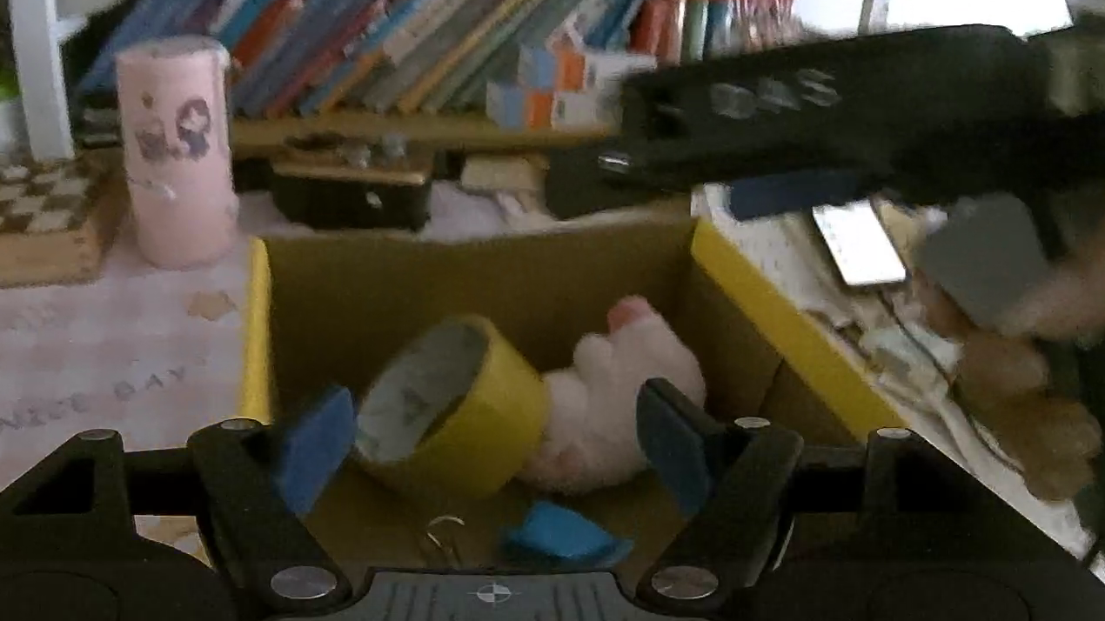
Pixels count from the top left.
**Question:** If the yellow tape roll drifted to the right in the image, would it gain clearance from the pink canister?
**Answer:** yes

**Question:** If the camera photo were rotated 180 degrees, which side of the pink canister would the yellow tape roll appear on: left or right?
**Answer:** left

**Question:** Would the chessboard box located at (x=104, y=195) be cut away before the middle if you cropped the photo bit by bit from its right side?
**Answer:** no

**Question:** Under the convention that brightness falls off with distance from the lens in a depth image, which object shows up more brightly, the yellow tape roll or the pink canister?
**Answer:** the yellow tape roll

